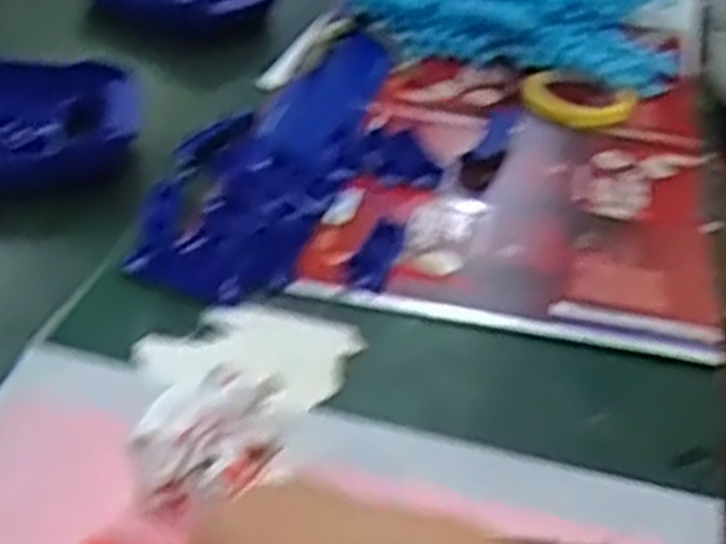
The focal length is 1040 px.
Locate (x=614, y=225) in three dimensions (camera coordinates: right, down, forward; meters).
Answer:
(0.192, -0.035, 0.785)

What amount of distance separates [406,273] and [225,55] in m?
0.421

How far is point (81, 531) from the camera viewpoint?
1.630 ft

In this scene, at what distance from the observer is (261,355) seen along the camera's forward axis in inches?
24.93

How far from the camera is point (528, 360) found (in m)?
0.651

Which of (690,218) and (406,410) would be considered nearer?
(406,410)

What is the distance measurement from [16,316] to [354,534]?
0.349 metres

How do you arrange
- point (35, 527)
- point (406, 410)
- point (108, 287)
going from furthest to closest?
point (108, 287)
point (406, 410)
point (35, 527)

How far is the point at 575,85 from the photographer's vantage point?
966 mm

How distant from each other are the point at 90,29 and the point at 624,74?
0.536 metres

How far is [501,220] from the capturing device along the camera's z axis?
0.773 meters

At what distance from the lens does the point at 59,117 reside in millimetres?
834

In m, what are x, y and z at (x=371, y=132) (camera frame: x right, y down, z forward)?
(0.007, -0.116, 0.854)

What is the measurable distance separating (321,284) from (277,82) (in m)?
0.308

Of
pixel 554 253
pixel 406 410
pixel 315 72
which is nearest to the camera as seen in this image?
pixel 406 410

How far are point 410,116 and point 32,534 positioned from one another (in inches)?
20.81

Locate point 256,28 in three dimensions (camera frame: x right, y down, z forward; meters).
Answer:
(-0.109, -0.250, 1.060)

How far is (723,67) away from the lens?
1404 mm

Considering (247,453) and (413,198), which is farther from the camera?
(413,198)

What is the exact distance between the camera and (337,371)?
2.064 ft

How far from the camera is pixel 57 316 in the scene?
64.9cm

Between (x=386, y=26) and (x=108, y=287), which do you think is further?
(x=386, y=26)

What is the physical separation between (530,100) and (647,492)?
0.462 meters
